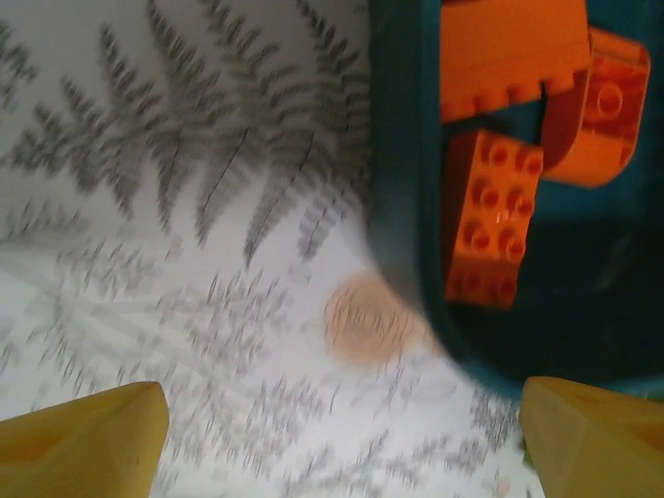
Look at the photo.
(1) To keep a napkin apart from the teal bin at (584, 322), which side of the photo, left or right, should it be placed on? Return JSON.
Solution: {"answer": "left"}
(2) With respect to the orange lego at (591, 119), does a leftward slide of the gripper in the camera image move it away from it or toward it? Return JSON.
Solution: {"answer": "away from it"}
